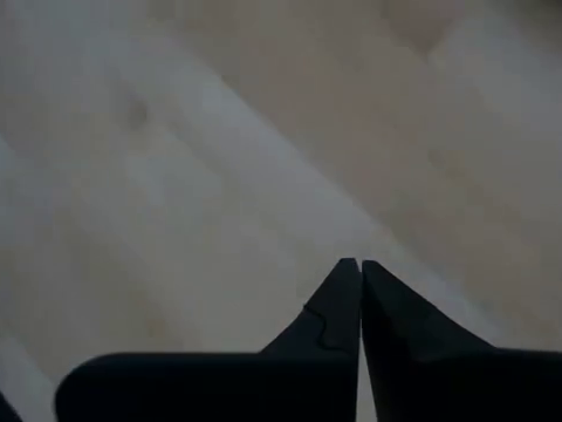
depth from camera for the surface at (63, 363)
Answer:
25.3 cm
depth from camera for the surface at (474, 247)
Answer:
18.9 cm
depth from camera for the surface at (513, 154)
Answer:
18.7 cm
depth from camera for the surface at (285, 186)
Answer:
22.0 cm
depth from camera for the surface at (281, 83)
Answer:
22.4 cm
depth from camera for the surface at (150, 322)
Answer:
23.8 cm
